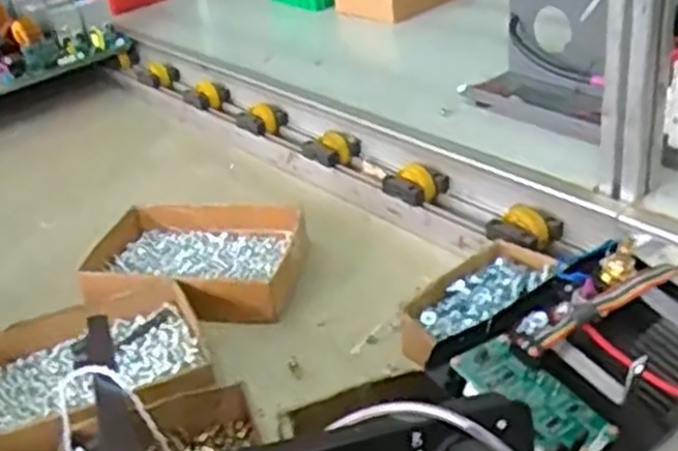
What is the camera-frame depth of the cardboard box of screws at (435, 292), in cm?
71.0
